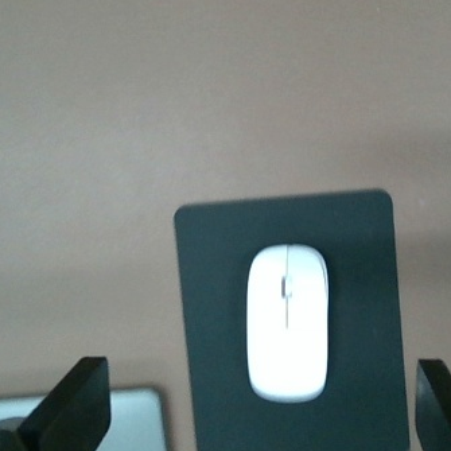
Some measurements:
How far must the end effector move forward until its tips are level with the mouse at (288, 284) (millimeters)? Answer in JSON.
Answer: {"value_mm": 196}
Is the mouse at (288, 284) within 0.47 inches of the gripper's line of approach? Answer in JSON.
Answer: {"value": false}
